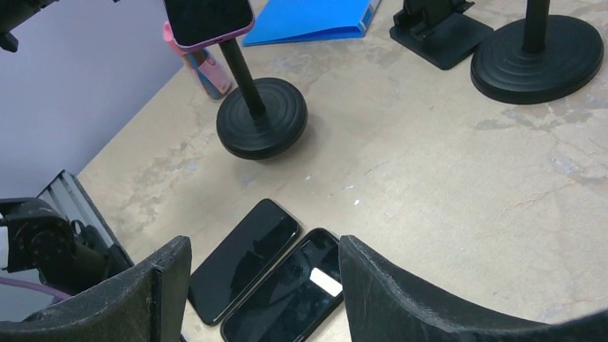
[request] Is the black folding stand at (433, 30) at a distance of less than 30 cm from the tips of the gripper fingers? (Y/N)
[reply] N
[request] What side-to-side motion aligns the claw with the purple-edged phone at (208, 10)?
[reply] 4.9 cm left
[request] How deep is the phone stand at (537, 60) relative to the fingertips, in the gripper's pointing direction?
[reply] 26.0 cm
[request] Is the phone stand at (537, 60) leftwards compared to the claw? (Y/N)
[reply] N
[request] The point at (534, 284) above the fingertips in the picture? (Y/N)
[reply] N
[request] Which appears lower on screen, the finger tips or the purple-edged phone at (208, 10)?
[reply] the finger tips
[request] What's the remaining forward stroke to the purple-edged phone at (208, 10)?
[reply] 24.4 cm
